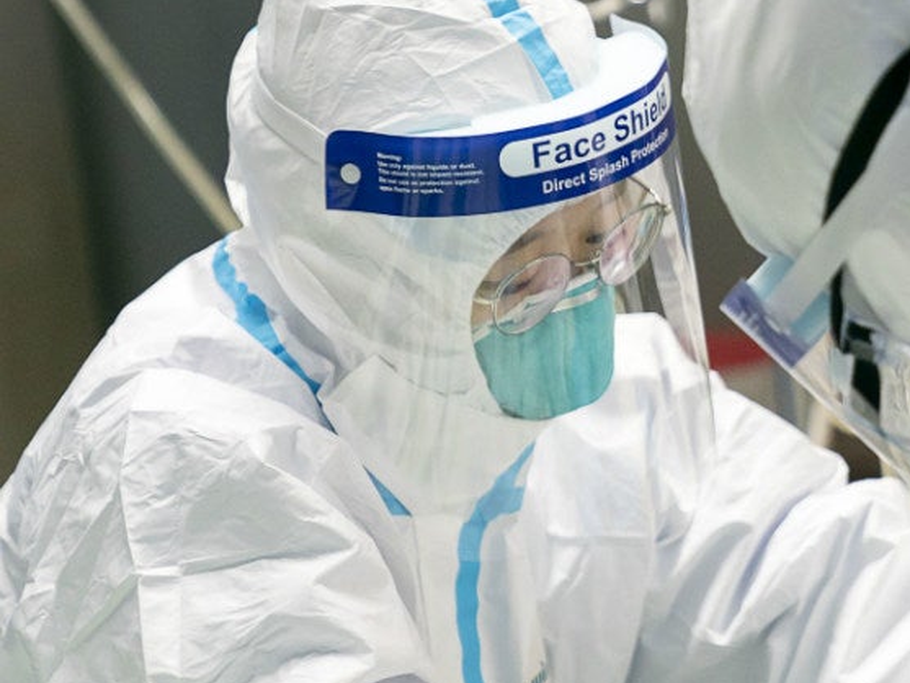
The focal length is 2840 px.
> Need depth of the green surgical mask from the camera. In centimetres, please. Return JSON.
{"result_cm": 155}
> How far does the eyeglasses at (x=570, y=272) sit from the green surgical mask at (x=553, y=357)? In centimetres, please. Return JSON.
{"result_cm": 5}
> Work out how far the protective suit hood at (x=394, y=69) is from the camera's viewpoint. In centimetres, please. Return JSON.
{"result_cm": 149}
